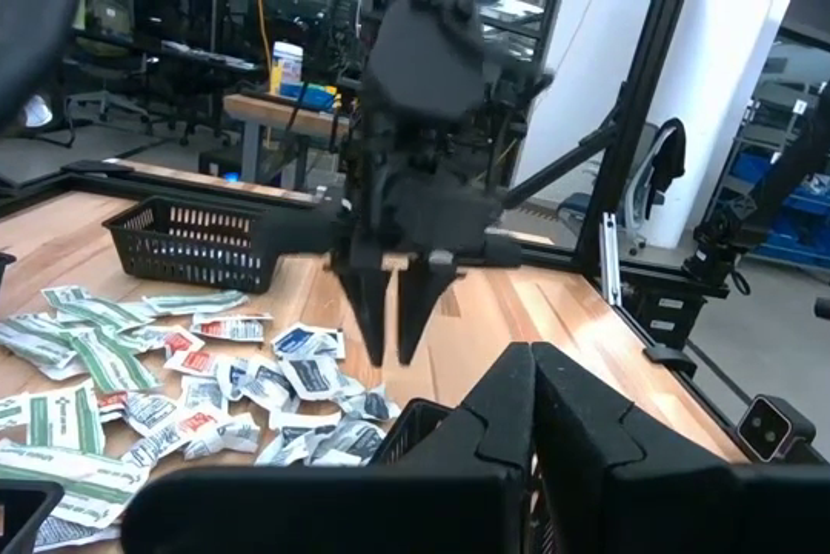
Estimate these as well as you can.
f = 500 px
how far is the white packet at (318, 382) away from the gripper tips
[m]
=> 0.306 metres
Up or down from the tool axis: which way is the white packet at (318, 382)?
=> down
